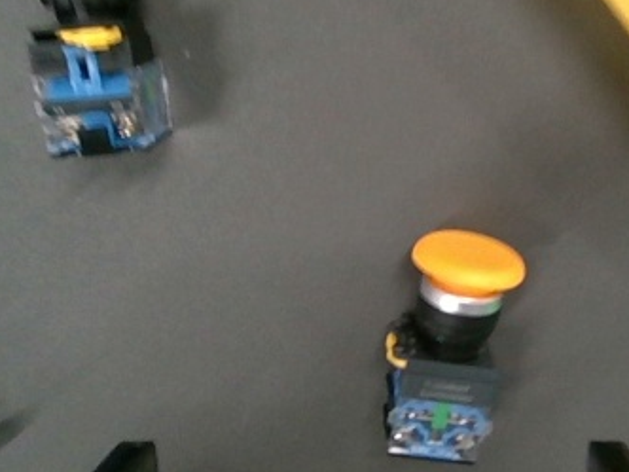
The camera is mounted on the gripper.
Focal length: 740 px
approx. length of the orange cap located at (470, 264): 3.9 cm
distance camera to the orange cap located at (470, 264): 25.0 cm
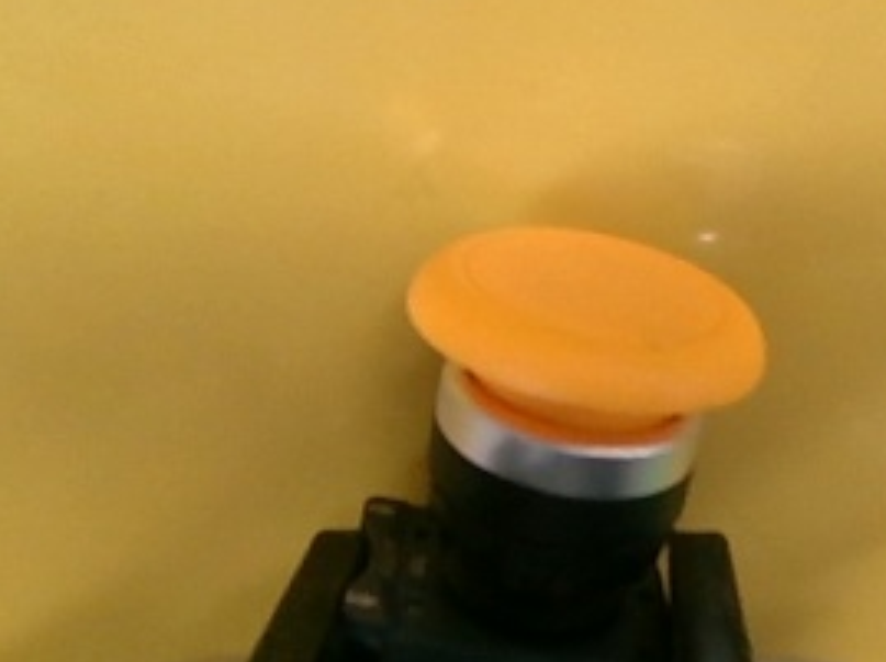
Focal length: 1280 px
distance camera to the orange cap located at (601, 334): 13.4 cm
